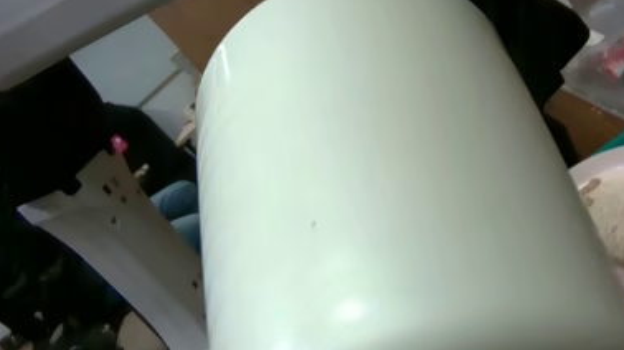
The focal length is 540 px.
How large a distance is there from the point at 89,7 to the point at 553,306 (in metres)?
0.291

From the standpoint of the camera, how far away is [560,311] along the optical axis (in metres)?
0.060

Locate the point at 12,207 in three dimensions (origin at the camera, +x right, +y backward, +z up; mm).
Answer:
(-196, -378, -21)

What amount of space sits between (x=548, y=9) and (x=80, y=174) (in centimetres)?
32.5

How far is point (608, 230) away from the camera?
44.4 centimetres

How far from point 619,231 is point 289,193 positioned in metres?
0.455

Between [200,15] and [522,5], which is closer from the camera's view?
[522,5]

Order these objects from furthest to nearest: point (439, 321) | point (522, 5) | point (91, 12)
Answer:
point (91, 12), point (522, 5), point (439, 321)

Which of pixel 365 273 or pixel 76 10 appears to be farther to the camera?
pixel 76 10

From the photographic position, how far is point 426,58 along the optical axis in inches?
3.13

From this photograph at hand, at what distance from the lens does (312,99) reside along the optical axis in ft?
0.253

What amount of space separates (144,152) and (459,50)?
8.262 ft

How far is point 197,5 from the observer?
0.825 metres

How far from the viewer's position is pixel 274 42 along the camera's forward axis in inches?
3.44

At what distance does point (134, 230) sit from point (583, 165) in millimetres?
425

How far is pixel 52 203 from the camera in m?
0.378

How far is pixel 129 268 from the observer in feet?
1.359

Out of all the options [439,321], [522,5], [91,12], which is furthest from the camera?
[91,12]

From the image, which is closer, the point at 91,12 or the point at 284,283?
the point at 284,283

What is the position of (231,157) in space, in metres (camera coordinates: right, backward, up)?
(-0.012, -0.082, 0.003)

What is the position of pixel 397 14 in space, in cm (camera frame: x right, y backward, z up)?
(1.4, -8.6, 2.6)

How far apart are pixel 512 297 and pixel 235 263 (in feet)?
0.117

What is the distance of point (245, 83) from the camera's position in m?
0.087
